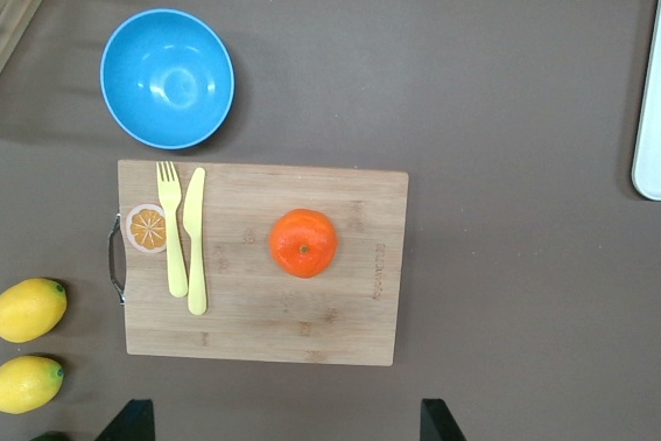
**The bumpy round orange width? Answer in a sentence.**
From the image, the width of the bumpy round orange is estimated at 2.8 inches.

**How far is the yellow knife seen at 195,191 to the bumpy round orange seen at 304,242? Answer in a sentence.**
The yellow knife seen at 195,191 and the bumpy round orange seen at 304,242 sit about 5.8 inches from each other.

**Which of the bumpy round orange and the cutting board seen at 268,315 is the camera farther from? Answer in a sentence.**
Of the two, the bumpy round orange and the cutting board seen at 268,315, the farther is the cutting board.

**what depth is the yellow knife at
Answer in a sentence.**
Along the camera's viewing axis, the yellow knife is 20.3 inches out.

